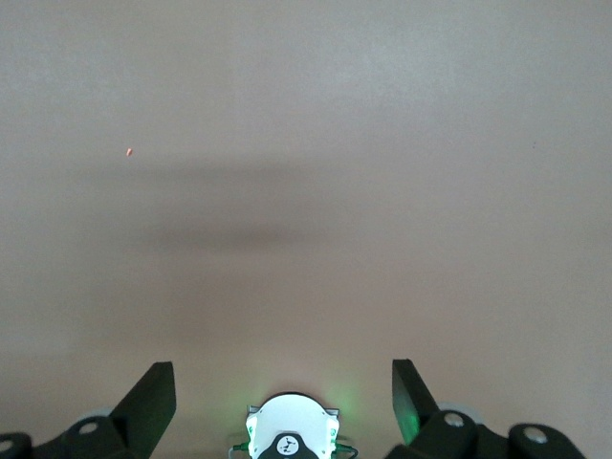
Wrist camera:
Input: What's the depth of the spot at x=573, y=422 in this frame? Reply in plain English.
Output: The spot at x=573, y=422 appears at a camera distance of 73.5 centimeters.
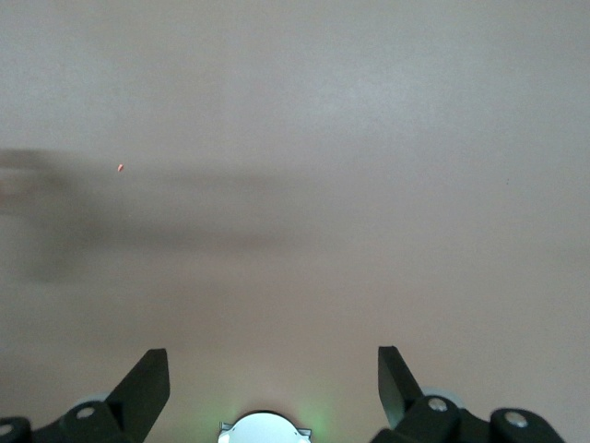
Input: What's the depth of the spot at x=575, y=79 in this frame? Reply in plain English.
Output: The spot at x=575, y=79 appears at a camera distance of 54.0 centimeters.
